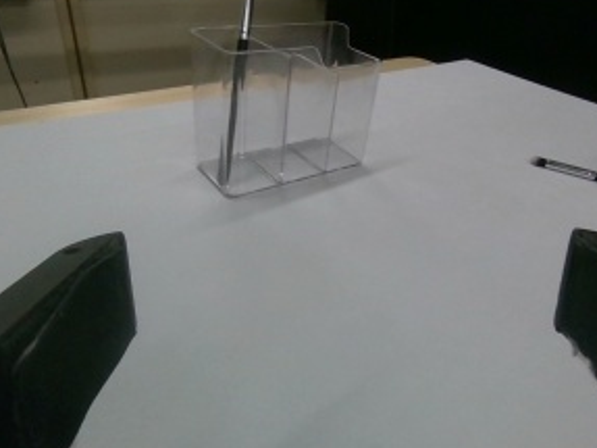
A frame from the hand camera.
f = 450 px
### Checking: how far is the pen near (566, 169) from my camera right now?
~0.400 m

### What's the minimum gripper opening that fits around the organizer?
~0.131 m

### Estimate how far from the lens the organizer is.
~0.289 m

